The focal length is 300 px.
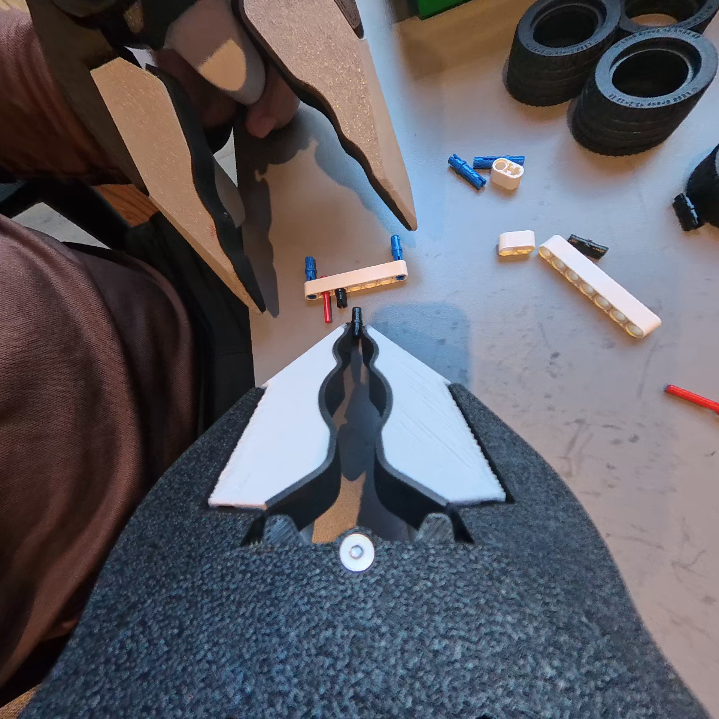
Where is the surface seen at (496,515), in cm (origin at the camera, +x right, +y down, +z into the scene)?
(2.8, 3.2, 6.2)

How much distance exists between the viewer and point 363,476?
139 mm

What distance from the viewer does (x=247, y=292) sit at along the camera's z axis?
0.457 ft

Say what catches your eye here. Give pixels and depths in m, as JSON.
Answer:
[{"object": "fitted beam", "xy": [360, 278], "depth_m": 0.154}]

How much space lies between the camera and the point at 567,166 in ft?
0.48

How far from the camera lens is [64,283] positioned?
21.1 cm

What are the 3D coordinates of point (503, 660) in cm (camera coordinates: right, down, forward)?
(1.9, 4.0, 4.1)

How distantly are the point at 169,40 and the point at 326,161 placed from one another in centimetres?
8.8

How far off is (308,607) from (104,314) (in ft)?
0.84

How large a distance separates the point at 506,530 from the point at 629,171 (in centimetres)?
17.3

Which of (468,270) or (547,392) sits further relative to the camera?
(468,270)

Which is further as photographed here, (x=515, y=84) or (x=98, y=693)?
(x=515, y=84)

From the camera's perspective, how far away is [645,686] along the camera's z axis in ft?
0.14

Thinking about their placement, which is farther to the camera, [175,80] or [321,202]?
[321,202]

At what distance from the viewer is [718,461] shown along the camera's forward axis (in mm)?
109

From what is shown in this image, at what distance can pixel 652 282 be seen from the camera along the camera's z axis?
0.416ft

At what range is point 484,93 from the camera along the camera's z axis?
0.551ft

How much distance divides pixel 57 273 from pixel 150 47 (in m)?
0.18
